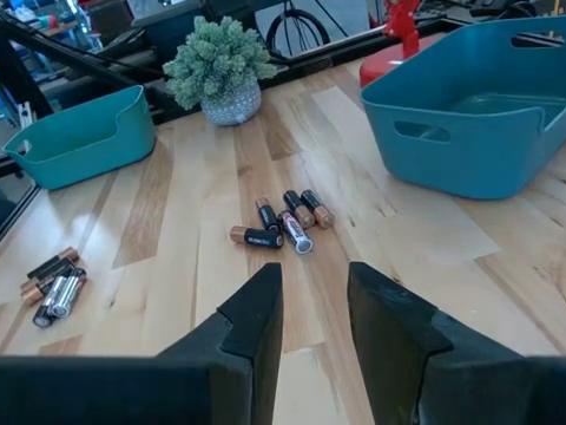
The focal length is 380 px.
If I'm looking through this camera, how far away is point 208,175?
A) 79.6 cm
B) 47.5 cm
B)
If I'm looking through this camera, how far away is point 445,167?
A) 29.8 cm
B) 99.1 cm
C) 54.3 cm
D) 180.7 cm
A)
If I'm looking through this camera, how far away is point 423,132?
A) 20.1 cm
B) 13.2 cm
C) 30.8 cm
C)
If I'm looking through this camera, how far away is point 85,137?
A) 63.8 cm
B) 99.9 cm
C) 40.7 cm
A)
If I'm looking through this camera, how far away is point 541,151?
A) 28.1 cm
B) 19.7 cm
A)
